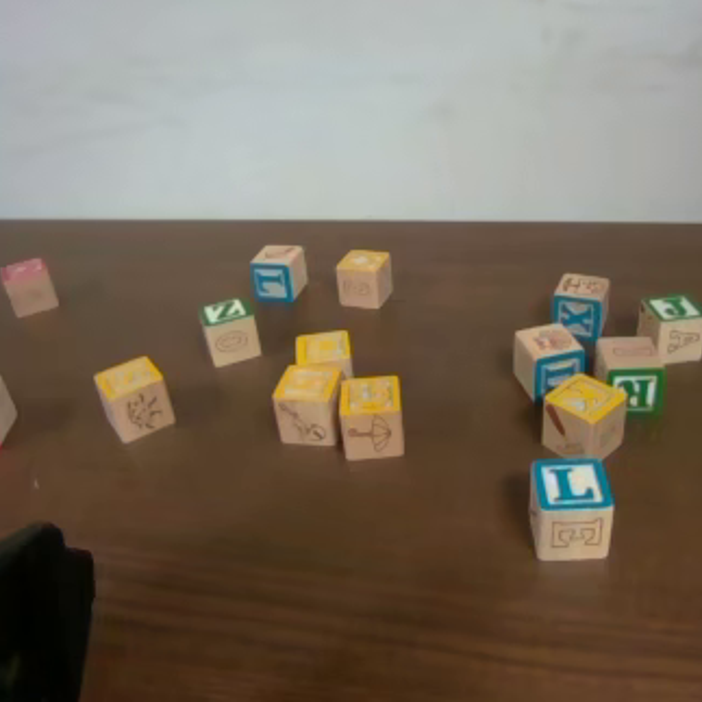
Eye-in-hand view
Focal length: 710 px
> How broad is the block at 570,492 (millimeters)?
33 mm
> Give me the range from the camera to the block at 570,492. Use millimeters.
The block at 570,492 sits about 297 mm away.
